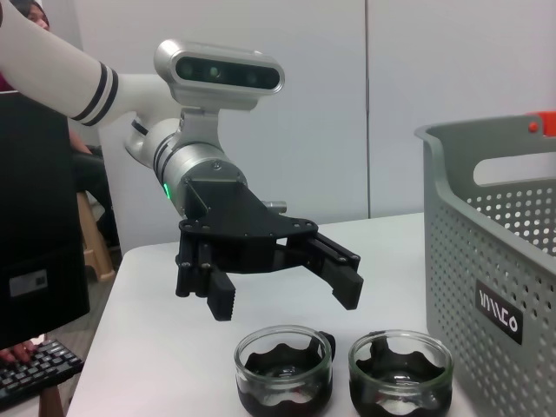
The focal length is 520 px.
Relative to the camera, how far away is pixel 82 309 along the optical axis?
0.816m

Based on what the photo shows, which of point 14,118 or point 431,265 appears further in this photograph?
point 14,118

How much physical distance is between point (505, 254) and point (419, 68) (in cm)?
52.9

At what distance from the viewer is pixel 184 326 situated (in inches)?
21.80

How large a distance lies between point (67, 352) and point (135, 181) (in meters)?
0.300

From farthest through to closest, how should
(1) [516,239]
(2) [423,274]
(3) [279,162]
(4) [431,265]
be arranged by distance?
(3) [279,162] > (2) [423,274] > (4) [431,265] > (1) [516,239]

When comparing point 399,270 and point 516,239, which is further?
point 399,270

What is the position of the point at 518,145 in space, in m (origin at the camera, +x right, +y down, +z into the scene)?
(0.214, -0.060, 0.485)

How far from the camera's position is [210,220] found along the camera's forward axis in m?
0.348

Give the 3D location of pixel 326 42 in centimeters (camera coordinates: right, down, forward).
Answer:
(6.1, -24.2, 75.5)

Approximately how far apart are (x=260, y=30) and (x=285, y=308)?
40.2 cm

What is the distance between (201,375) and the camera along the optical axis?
471mm

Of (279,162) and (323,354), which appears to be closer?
(323,354)

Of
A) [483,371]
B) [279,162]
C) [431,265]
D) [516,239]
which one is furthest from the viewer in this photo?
[279,162]

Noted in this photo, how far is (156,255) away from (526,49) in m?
0.615

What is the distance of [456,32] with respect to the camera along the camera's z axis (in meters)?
0.767

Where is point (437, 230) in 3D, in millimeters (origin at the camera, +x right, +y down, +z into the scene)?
(122, 15, 420)

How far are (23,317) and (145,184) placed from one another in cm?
25.4

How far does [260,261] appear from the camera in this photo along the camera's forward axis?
34.4cm

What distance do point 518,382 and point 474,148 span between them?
0.229 m

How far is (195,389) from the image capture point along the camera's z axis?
45.3 cm

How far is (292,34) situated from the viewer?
74.9cm

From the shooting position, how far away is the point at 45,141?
2.259 feet
